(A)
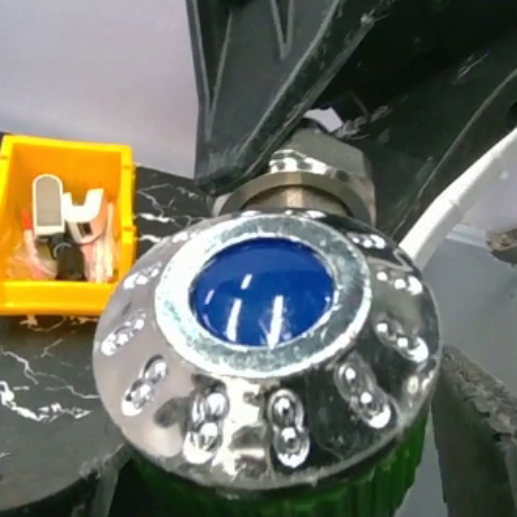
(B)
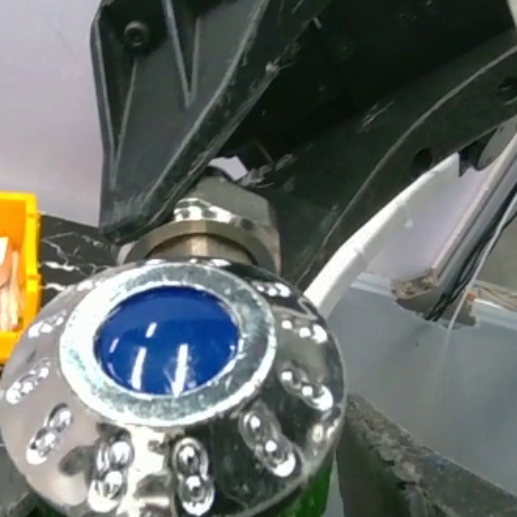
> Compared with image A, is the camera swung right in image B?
yes
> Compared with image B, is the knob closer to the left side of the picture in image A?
no
